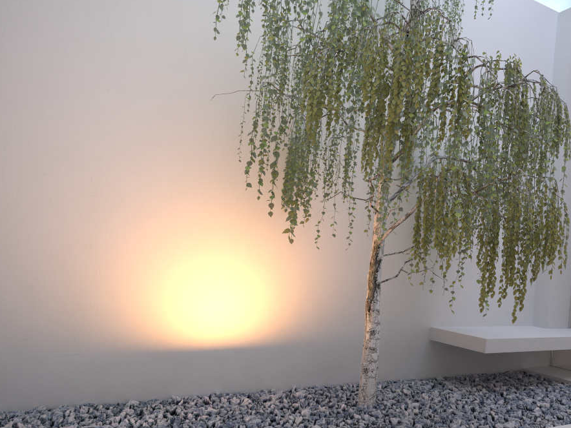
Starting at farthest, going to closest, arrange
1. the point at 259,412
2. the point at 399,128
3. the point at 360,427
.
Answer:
the point at 259,412 > the point at 360,427 > the point at 399,128

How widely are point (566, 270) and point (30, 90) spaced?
4121 millimetres

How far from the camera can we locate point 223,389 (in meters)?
3.61

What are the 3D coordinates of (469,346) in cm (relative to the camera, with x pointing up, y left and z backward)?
(-95, -130, -369)

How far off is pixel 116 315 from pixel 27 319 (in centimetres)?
40

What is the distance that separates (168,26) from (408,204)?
1.96m

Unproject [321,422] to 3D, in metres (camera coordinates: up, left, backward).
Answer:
(-1.13, -0.20, -2.94)

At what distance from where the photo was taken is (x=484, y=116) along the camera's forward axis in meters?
2.68

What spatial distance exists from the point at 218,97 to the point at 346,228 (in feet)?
3.92

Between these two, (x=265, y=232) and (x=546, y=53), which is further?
(x=546, y=53)

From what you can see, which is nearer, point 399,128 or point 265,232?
point 399,128

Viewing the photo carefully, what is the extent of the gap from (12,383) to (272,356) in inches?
53.9

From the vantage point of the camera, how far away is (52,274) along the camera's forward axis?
335cm

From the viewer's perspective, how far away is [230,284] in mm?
3656

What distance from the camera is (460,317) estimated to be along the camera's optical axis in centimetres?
428

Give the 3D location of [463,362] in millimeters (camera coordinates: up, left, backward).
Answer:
(-1237, -1455, -4272)

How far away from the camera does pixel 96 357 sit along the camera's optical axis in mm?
3392

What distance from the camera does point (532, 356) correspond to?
4553 mm

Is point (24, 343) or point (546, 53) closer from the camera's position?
point (24, 343)

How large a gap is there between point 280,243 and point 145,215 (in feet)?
2.70

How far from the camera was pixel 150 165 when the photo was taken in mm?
3540

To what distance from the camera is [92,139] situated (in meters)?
3.45

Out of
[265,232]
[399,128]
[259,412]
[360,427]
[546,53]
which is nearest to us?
[399,128]
